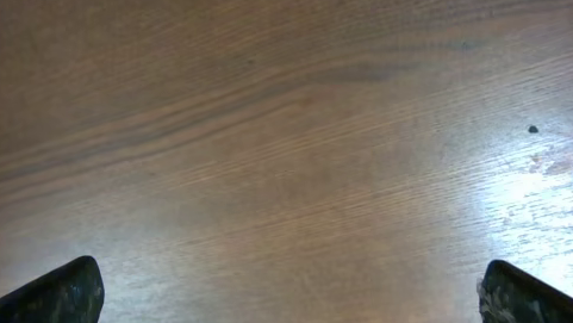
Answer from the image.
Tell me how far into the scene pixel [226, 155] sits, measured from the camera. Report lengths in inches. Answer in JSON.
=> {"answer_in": 9.9}
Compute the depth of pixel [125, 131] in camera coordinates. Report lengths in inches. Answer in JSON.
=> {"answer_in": 9.9}
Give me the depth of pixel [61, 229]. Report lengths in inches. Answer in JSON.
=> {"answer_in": 11.4}
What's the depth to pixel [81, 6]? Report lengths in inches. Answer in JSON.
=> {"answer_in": 8.7}
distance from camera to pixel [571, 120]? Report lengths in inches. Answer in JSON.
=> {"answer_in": 8.6}
